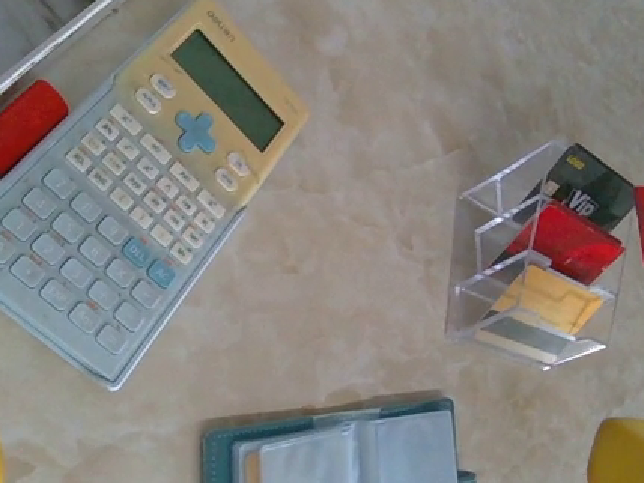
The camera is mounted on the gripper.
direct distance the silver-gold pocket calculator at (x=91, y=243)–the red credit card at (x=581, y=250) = 29 cm
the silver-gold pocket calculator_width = 8 cm
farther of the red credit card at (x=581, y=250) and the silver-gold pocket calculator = the red credit card
